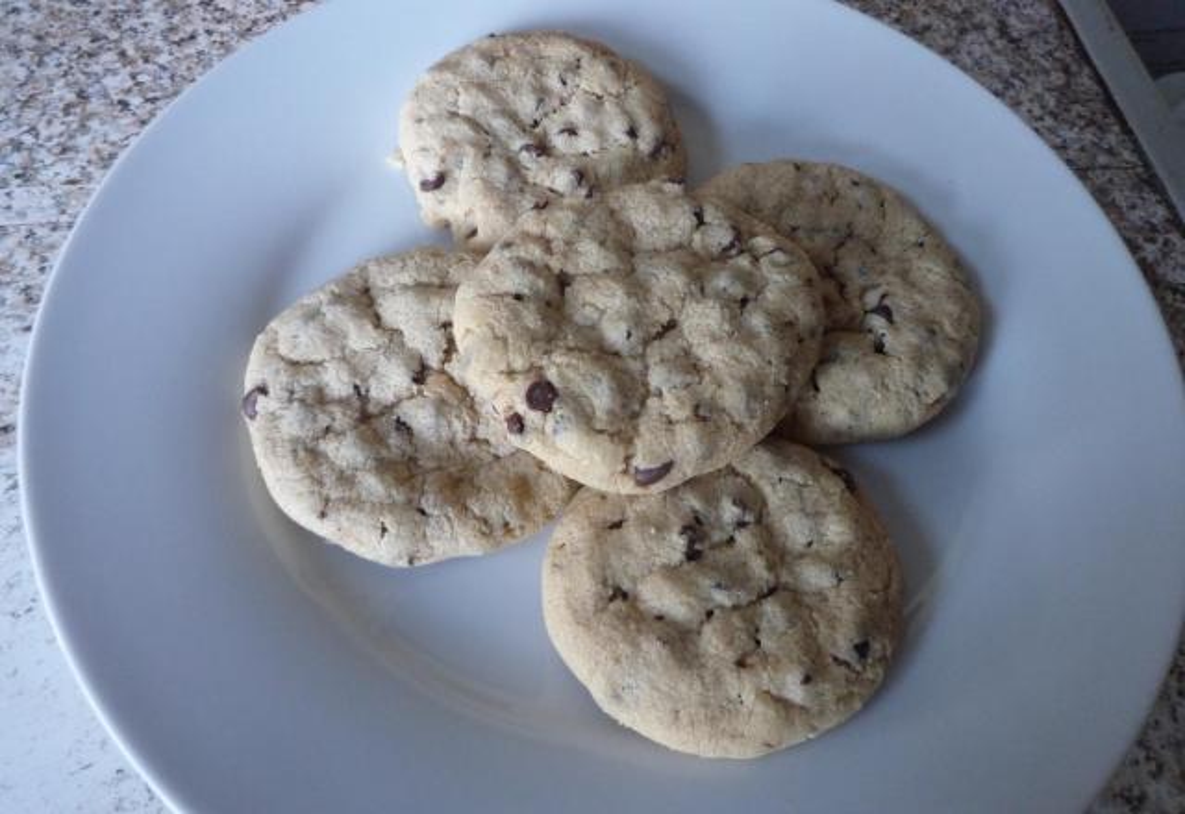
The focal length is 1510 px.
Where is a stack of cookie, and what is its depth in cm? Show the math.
Location: (626, 393)
Edges: (404, 160), (898, 631)
Apparent size = √((898 − 404)² + (631 − 160)²) = 683 px
Physical size ≈ 15.5 cm
Depth = focal length × physical size ÷ apparent size = 1510 × 15.5 ÷ 683 = 34.3 cm
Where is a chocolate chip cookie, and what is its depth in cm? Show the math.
Location: (637, 333)
Edges: (460, 345), (819, 326)
Apparent size = √((819 − 460)² + (345 − 326)²) = 360 px
Physical size ≈ 8.0 cm
Depth = focal length × physical size ÷ apparent size = 1510 × 8.0 ÷ 360 = 33.6 cm
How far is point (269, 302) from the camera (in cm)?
38.6
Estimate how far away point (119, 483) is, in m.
0.35
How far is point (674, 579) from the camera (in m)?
0.33
